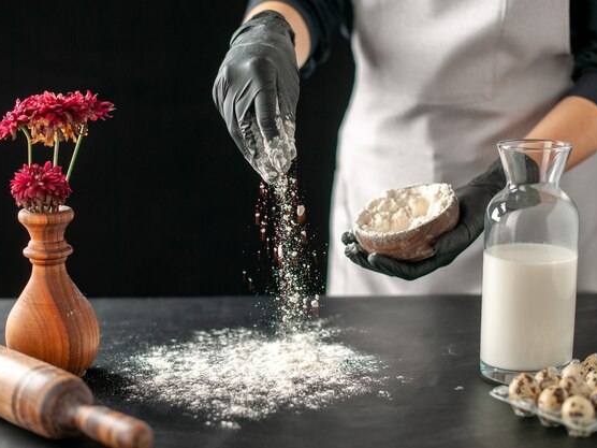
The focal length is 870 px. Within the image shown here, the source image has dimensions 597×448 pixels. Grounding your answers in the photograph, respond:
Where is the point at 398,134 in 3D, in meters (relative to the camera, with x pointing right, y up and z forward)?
(0.22, 0.19, 1.88)

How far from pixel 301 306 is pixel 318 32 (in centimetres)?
65

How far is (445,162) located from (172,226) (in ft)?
3.42

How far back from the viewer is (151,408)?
1.12 metres

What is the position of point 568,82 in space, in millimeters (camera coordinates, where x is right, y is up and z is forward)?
(566, 297, 1808)

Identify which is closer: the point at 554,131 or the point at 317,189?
the point at 554,131

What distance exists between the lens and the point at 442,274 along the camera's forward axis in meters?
1.86

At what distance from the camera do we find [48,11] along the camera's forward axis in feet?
8.12

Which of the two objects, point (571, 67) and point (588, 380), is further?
point (571, 67)

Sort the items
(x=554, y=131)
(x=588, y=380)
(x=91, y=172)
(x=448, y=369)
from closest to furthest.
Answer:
(x=588, y=380), (x=448, y=369), (x=554, y=131), (x=91, y=172)

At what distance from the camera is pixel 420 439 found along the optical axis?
102 cm

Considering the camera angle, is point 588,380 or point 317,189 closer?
point 588,380

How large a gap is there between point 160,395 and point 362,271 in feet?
2.88

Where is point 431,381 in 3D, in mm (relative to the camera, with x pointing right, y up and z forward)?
(185, -220, 1206)

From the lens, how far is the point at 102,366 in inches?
50.4

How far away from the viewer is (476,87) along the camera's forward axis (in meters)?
1.80

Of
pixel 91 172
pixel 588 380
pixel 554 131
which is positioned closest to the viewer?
pixel 588 380

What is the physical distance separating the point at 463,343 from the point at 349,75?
1359mm

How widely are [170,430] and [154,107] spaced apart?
1599 millimetres

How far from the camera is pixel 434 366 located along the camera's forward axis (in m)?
1.27

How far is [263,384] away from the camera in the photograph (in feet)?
3.95

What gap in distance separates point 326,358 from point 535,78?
0.83 meters

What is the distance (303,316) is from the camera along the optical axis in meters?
1.51
